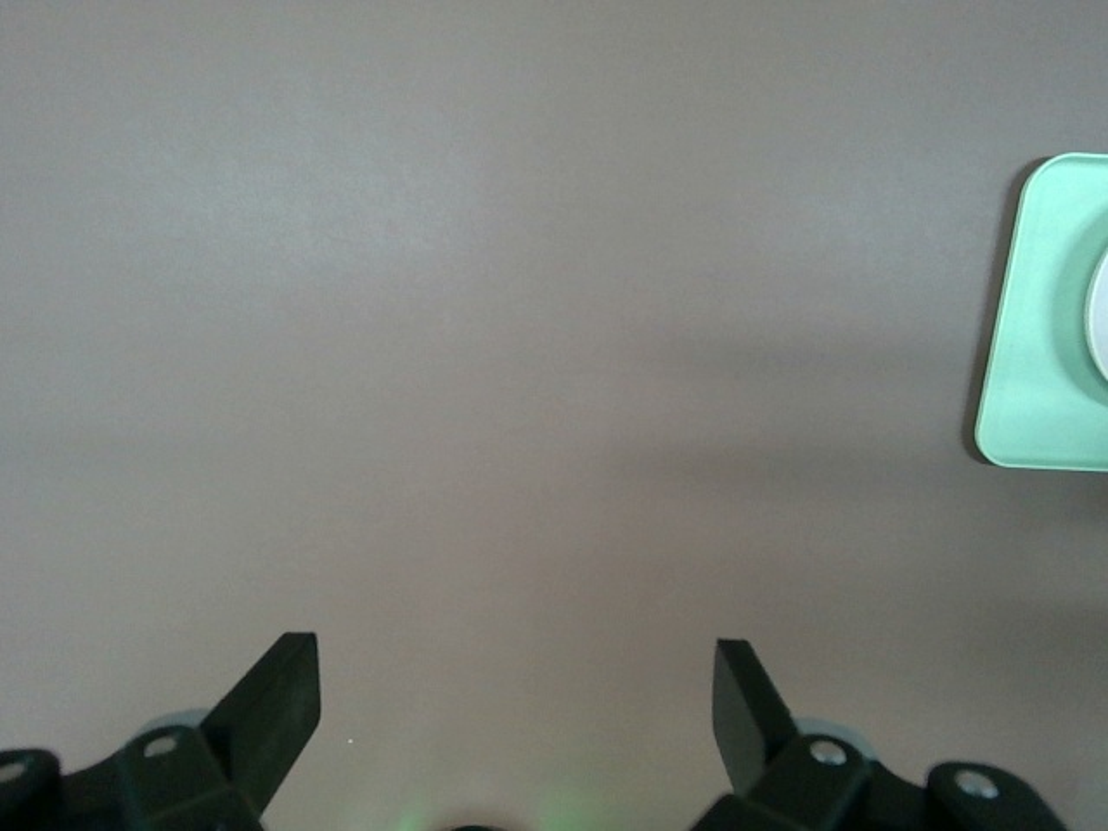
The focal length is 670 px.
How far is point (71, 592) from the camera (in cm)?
62.3
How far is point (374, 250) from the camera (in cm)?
56.0
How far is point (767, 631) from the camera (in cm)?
63.7
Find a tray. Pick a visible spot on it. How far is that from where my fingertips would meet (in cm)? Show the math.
Where the fingertips would meet: at (517, 676), depth ~ 16.4 cm
Tray: at (1044, 397), depth ~ 58.9 cm
Ahead = object depth - fingertip depth = 58.9 - 16.4 = 42.5 cm
Right of the fingertips ~ 44.0 cm
Down from the fingertips ~ -8.5 cm
Distance = sqrt(ahead**2 + right**2 + down**2) = sqrt(42.5**2 + 44.0**2 + (-8.5)**2) = 61.8 cm
